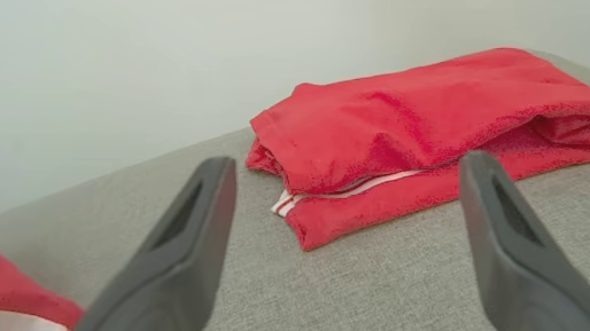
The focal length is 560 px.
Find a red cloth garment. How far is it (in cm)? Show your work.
Location: (364, 140)
Edge pixels: (278, 176), (582, 83)
Span in the image = √((582 − 278)² + (176 − 83)²) = 318 px
Physical span ≈ 18.3 cm
Depth = focal length × physical span ÷ span in the image = 560 × 18.3 ÷ 318 = 32.2 cm
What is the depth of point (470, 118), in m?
0.32
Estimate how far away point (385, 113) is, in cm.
33.1
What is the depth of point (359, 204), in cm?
29.5
